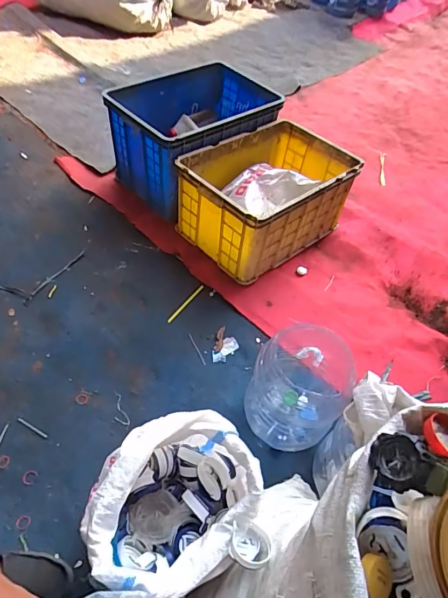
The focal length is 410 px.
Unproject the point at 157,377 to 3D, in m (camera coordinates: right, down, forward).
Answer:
(-0.209, 0.248, 1.278)

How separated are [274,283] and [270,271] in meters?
0.051

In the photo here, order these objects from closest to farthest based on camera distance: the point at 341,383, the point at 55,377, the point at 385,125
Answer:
the point at 341,383 < the point at 55,377 < the point at 385,125

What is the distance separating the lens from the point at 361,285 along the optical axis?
1.550m

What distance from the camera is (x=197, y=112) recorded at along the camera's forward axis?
6.363 feet

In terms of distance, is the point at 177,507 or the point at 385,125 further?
the point at 385,125

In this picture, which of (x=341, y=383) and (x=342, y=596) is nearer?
(x=342, y=596)

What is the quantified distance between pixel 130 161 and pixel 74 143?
594mm

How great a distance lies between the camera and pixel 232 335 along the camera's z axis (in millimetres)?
1381

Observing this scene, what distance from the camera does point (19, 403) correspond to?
1.215m

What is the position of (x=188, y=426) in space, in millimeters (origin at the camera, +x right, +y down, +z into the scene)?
(-60, 218, 695)

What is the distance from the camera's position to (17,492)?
3.516 feet

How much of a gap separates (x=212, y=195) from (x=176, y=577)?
1.077 meters

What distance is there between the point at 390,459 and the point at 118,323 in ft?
3.690

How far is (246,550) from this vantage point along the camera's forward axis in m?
0.692

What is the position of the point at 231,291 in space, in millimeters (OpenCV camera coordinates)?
(29, -27, 1485)

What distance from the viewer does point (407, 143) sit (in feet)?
7.807

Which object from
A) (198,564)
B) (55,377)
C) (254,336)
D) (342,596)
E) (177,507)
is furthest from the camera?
(254,336)

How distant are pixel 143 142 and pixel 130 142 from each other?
0.110 m

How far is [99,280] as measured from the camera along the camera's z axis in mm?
1502

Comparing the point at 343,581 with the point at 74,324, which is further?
the point at 74,324

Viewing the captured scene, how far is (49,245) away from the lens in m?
1.610

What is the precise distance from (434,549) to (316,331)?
707 mm
